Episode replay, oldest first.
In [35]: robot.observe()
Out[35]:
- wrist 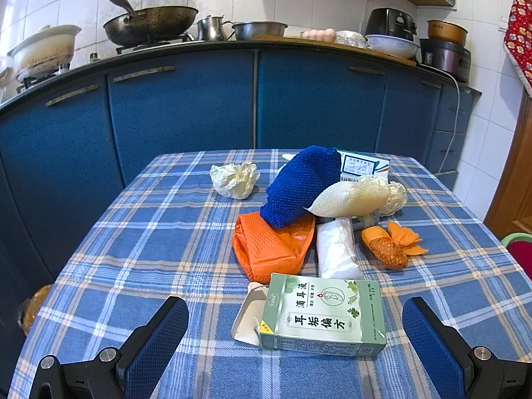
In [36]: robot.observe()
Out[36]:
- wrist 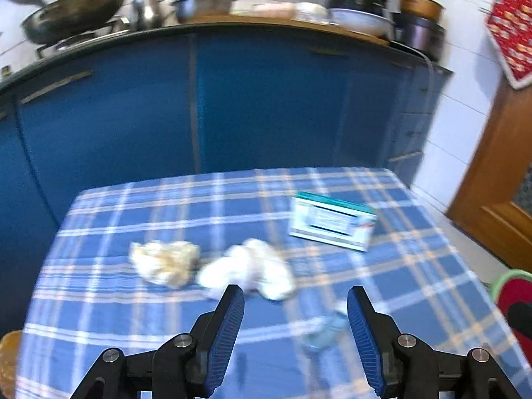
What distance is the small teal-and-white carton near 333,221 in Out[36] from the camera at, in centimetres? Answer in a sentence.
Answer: The scene depth at the small teal-and-white carton near 333,221 in Out[36] is 28 cm.
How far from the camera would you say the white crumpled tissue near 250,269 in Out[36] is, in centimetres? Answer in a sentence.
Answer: The camera sees the white crumpled tissue near 250,269 in Out[36] at a depth of 21 cm.
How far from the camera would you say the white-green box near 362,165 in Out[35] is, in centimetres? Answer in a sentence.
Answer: The distance between the lens and the white-green box near 362,165 in Out[35] is 36 cm.
